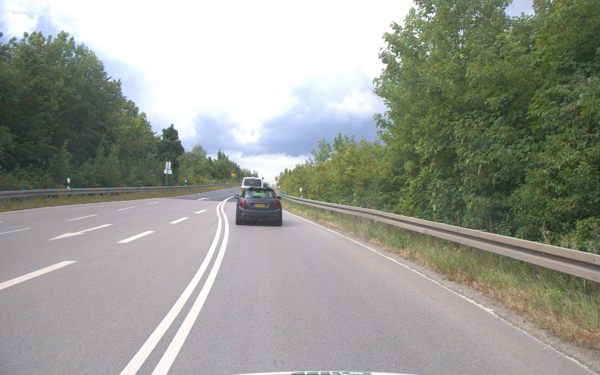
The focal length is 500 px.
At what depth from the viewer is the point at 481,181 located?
1225 cm

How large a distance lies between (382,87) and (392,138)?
440 cm

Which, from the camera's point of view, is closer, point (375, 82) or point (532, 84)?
point (532, 84)

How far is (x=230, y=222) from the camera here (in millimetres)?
19191

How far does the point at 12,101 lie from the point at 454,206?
98.7ft

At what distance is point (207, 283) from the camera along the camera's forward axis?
7791 millimetres

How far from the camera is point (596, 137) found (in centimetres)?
920

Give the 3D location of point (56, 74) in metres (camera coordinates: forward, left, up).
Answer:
(39.58, 19.50, 8.22)

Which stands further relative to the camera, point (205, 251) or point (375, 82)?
point (375, 82)

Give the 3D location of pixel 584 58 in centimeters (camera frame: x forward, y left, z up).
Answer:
(1100, -610, 261)

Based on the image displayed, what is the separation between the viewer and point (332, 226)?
62.0ft

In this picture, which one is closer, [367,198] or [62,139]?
[367,198]

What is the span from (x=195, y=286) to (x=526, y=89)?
763 centimetres

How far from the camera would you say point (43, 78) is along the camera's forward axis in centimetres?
3831

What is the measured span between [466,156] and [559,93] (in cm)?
453

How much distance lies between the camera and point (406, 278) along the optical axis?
8.36m

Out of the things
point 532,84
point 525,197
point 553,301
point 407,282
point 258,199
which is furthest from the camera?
point 258,199

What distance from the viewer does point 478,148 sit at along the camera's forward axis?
11843 mm

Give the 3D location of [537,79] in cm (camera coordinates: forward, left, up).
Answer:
(1153, -532, 228)

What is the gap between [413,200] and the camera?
18.2 m

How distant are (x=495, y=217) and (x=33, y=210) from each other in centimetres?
2026

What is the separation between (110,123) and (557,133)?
49393mm

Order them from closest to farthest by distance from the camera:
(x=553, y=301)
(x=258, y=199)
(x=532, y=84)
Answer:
(x=553, y=301) < (x=532, y=84) < (x=258, y=199)
